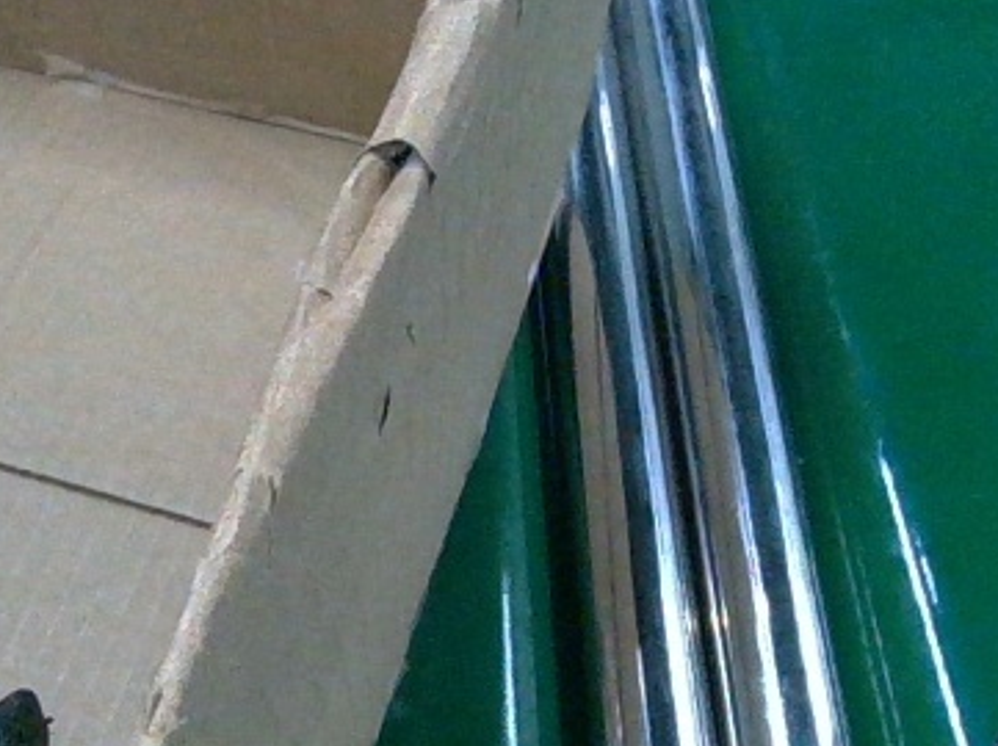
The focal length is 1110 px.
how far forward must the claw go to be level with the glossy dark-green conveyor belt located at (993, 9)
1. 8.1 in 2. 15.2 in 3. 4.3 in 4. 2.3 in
2
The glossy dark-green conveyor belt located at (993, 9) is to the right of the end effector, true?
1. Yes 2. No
1
